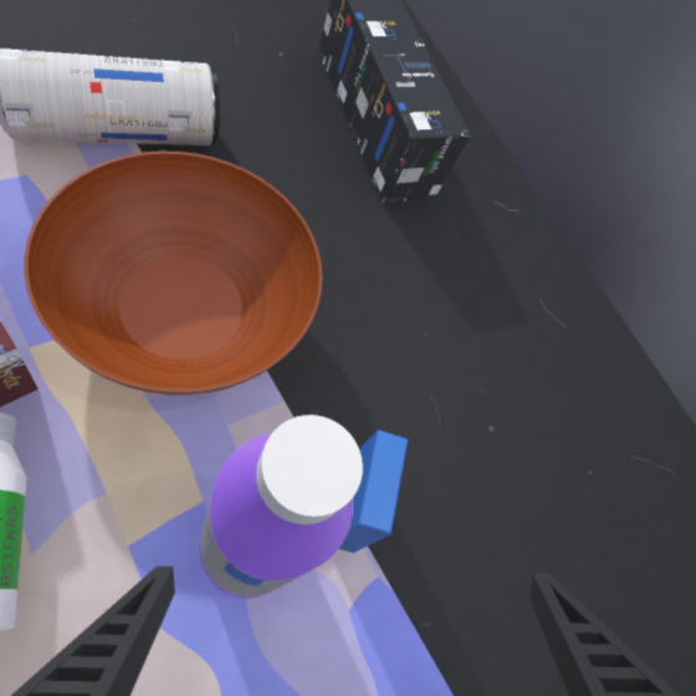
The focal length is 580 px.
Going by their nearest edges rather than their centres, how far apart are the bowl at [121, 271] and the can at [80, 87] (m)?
0.05

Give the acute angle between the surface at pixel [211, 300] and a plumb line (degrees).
90

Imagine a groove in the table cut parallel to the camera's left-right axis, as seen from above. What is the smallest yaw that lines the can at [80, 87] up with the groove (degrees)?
13

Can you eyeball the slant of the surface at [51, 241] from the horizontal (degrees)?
62

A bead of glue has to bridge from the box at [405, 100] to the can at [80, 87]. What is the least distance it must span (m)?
0.11

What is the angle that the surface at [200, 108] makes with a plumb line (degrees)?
38

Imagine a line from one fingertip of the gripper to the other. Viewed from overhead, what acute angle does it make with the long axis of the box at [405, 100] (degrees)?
70

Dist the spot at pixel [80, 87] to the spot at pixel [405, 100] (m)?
0.21

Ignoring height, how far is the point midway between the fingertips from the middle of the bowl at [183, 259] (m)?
0.18

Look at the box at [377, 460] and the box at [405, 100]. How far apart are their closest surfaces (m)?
0.21

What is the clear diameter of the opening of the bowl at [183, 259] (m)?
0.15

